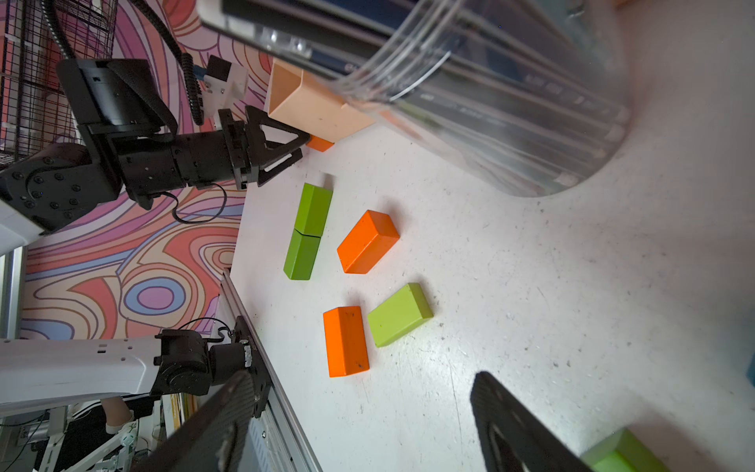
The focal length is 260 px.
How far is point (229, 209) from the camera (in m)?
0.684
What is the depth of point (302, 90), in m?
0.247
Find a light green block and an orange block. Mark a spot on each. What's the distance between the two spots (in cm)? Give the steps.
Light green block: pixel (405, 310), depth ~ 22.1 cm
Orange block: pixel (373, 236), depth ~ 24.0 cm
Offset in the image plane ~ 6.3 cm
Depth offset = 24.0 - 22.1 = 1.9 cm
Straight-line distance = sqrt(offset in the image plane**2 + depth offset**2) = sqrt(6.3**2 + 1.9**2) = 6.6 cm
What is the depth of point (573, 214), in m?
0.154
